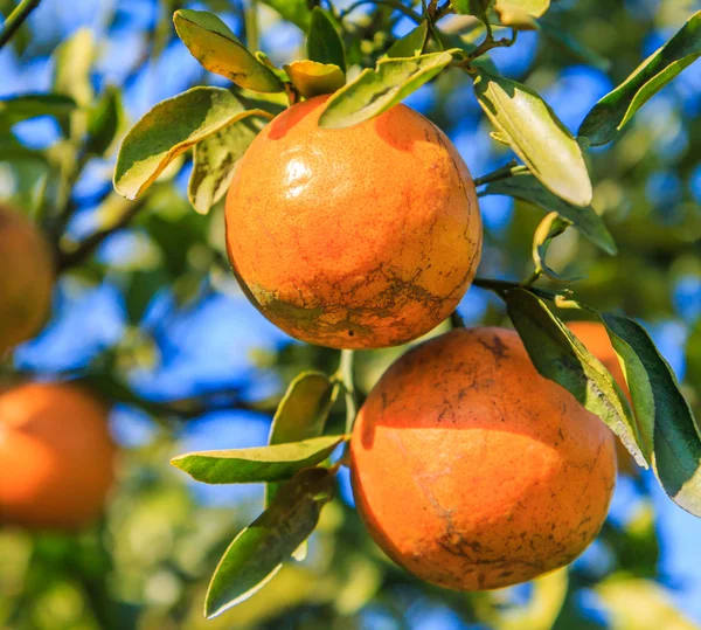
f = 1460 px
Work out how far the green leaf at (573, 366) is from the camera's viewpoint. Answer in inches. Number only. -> 15.3
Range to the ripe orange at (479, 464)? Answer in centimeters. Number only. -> 39.0
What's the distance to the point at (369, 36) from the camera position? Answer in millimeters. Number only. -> 468
